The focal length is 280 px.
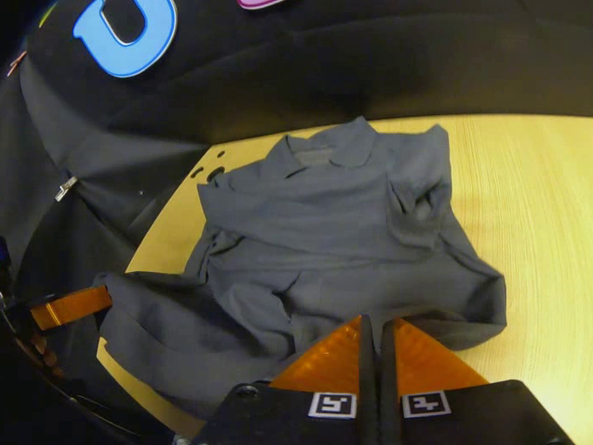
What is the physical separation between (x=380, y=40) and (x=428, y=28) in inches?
2.83

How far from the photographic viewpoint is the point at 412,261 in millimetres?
280

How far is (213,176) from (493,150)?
61.3 centimetres

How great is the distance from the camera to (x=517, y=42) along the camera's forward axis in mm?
193

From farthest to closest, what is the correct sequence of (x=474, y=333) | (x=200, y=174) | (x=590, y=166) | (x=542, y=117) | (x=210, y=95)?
1. (x=200, y=174)
2. (x=210, y=95)
3. (x=542, y=117)
4. (x=590, y=166)
5. (x=474, y=333)

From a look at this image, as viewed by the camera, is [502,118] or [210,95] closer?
[502,118]

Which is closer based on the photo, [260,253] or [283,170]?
[260,253]

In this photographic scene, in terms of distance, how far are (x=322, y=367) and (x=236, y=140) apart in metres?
0.72

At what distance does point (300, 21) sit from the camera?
0.930 feet

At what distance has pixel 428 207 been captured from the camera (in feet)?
1.01

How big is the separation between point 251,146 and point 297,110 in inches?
7.89

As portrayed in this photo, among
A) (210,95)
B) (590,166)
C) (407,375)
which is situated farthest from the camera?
(210,95)

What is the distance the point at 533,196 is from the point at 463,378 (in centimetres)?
32.0

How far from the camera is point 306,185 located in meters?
0.40

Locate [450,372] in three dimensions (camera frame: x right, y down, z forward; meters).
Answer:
(0.051, 0.065, 0.075)

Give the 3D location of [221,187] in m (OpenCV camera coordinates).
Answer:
(-0.153, -0.076, 0.537)

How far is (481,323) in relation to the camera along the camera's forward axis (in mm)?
194

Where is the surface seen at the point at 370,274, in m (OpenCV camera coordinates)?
(0.081, 0.067, 0.296)

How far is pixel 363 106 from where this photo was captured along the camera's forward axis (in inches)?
17.81

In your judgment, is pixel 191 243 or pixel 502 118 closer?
pixel 502 118

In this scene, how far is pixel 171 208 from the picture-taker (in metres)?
0.67

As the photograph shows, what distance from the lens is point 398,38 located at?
0.27 m

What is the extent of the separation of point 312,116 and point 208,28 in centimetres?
29.6
